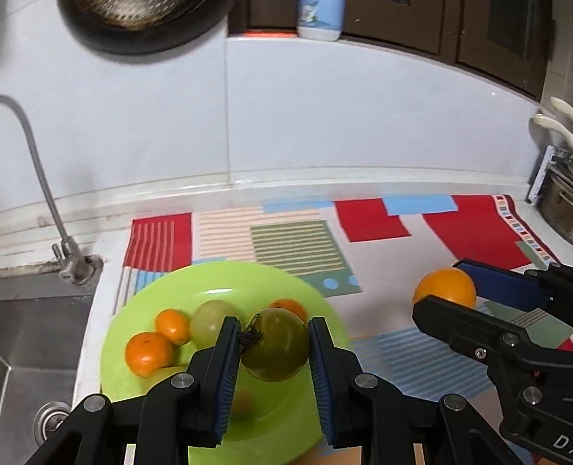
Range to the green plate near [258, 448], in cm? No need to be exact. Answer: I'd say 17 cm.
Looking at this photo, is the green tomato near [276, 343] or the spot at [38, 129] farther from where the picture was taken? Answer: The spot at [38, 129] is further away.
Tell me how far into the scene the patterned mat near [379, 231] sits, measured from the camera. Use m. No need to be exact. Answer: 0.41 m, roughly.
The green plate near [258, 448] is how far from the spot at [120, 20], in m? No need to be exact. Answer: Somewhere around 0.41 m.
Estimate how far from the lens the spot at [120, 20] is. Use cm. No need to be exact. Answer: Around 21 cm.
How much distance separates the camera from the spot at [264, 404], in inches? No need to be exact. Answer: Depth: 8 in.
